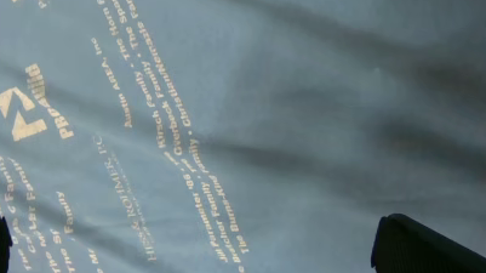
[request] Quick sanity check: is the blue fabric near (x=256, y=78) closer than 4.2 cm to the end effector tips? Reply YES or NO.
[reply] NO
